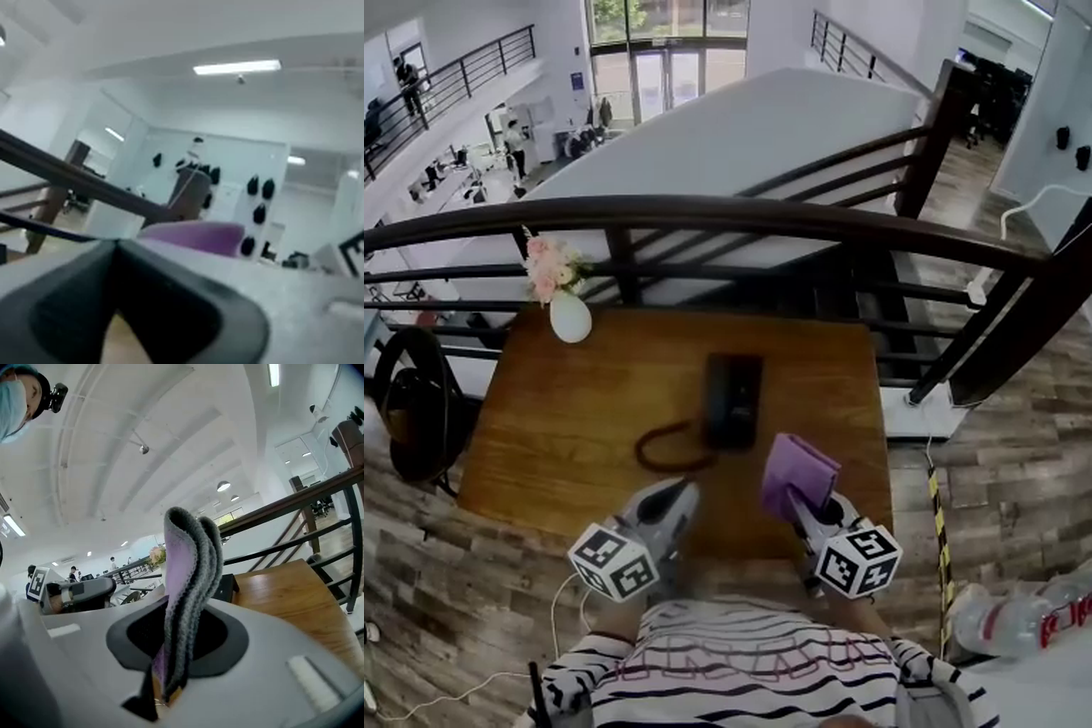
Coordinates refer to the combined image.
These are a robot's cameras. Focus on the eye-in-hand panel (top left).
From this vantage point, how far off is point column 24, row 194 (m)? 2.026 metres or so.
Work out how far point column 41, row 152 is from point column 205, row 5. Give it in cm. Best guess: 223.0 centimetres.
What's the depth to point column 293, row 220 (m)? About 5.985 metres from the camera.
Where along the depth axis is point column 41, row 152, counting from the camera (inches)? It's roughly 25.0 inches from the lens.
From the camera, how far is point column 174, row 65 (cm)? 217.9 centimetres or so.
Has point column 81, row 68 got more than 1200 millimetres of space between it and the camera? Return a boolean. true
